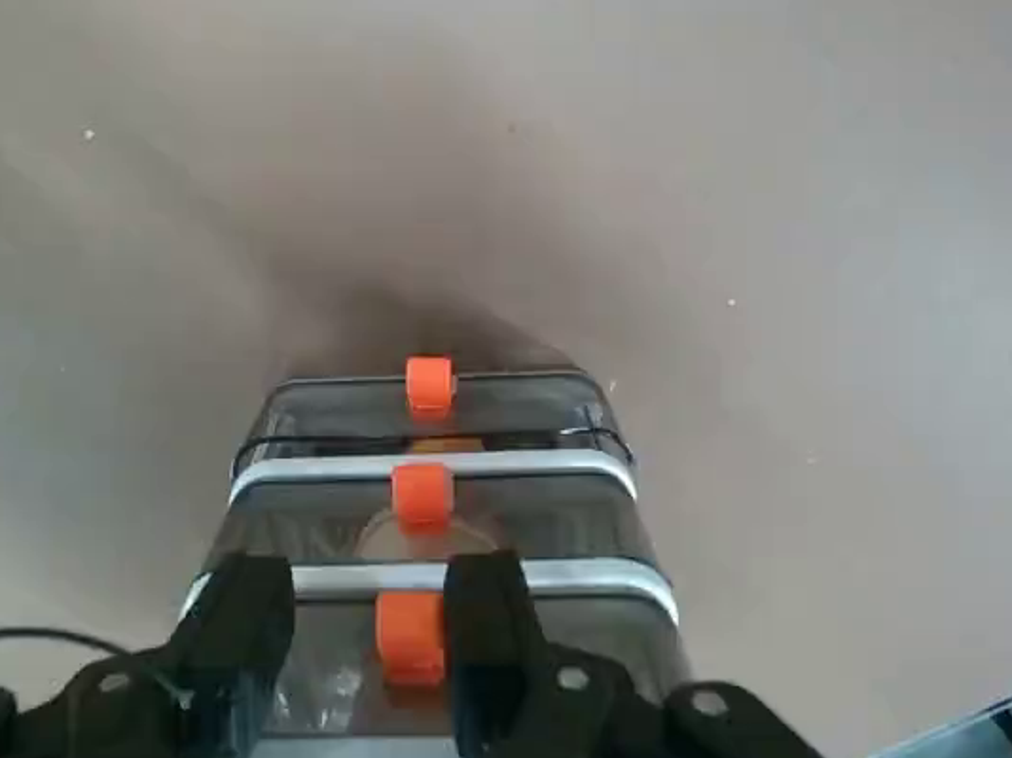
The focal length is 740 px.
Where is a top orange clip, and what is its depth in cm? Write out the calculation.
Pixel: (412, 635)
Edges: (410, 592), (410, 688)
Size in pixels = 688 − 592 = 96 px
True size ≈ 2.1 cm
Distance from the camera = focal length × true size / size in pixels = 740 × 2.1 / 96 = 16.2 cm
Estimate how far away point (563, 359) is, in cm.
27.2
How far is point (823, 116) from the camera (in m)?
0.229
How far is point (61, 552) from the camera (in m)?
0.328
